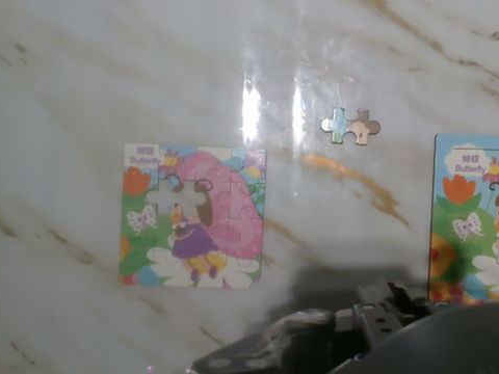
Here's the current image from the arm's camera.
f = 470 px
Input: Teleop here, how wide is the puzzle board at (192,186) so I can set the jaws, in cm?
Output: 11.9 cm
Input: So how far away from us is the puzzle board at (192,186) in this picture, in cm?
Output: 40.5 cm
